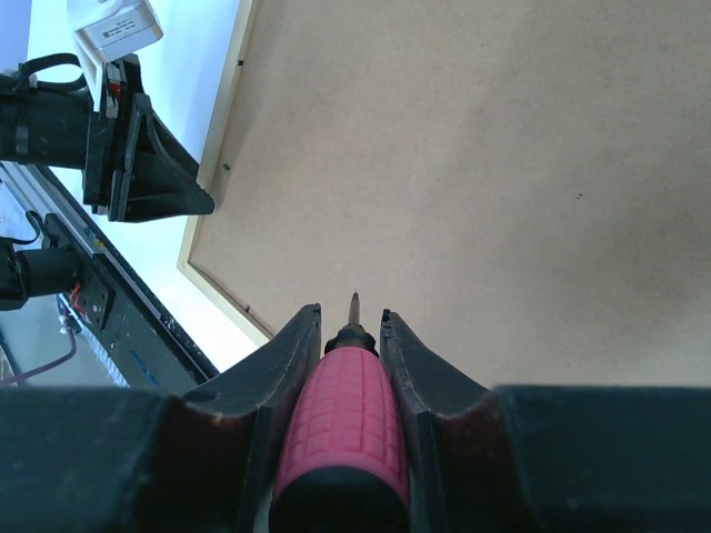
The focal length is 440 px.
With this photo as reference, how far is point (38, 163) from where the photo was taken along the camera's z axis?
0.32m

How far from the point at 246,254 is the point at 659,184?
0.30 metres

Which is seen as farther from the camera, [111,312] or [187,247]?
[111,312]

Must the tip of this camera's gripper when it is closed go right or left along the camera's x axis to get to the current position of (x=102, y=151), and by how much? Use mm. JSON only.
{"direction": "left", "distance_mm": 177}

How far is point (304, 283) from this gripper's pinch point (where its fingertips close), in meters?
0.20

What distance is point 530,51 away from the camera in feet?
0.76

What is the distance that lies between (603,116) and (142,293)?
1.664ft

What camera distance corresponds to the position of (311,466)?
0.07 m

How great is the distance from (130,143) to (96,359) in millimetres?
416

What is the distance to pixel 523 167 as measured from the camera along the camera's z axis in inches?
9.40

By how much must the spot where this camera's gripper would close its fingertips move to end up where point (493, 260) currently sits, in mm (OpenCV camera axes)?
(83, -21, 105)

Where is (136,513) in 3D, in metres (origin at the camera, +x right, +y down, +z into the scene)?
(-0.014, 0.016, 0.028)

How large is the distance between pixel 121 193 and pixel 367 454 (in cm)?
32.0

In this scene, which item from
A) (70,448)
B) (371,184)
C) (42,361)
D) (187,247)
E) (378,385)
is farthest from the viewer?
(42,361)

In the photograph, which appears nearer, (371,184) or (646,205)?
(646,205)

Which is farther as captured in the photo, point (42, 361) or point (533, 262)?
point (42, 361)

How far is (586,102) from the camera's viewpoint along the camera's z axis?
0.22 metres

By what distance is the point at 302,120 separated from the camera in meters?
0.33

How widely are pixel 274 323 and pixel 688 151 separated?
300 mm

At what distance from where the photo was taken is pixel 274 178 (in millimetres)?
352

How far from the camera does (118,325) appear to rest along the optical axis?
0.55 metres

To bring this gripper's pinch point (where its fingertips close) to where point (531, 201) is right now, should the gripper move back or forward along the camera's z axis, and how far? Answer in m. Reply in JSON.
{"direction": "forward", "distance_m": 0.089}

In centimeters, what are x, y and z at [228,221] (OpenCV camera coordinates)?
(-11.7, -4.0, 39.4)

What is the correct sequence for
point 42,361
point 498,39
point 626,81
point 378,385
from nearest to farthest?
point 378,385, point 626,81, point 498,39, point 42,361

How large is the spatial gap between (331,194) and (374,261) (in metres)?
0.06

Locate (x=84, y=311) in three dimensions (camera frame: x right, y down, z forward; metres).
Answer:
(-0.375, 0.063, 0.594)

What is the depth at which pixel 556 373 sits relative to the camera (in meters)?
0.24
